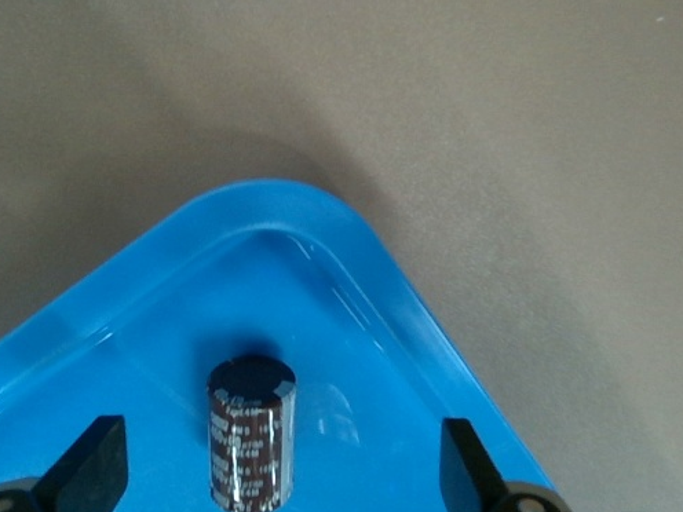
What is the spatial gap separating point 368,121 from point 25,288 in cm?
12.6

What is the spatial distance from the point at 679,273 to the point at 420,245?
0.319ft

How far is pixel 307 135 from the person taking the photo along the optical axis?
16.4 cm

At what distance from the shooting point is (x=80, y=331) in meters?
0.146

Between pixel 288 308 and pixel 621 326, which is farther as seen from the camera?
pixel 621 326

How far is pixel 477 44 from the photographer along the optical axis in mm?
160

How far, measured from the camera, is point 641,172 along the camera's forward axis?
0.594 ft

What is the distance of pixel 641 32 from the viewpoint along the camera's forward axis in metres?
0.164

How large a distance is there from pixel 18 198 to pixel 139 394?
0.258 feet

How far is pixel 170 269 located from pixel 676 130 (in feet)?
0.542

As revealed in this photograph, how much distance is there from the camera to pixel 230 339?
0.608 feet

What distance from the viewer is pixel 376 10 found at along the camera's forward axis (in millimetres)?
153

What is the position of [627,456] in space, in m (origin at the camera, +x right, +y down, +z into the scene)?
(0.120, 0.084, 0.230)

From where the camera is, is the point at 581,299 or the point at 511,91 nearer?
the point at 511,91

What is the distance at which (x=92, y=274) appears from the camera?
0.458 ft

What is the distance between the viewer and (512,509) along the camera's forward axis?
10.7 cm

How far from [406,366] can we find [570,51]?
0.115 metres

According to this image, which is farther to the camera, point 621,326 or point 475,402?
point 621,326

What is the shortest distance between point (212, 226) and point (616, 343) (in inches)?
6.26

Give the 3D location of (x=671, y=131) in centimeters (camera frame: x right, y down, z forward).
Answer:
(10.7, -4.1, 17.7)

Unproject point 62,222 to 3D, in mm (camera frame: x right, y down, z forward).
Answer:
(-89, -11, 166)

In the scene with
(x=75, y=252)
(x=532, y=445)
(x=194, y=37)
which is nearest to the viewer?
(x=194, y=37)

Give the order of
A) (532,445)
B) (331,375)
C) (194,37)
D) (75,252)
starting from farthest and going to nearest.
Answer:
(532,445), (331,375), (75,252), (194,37)
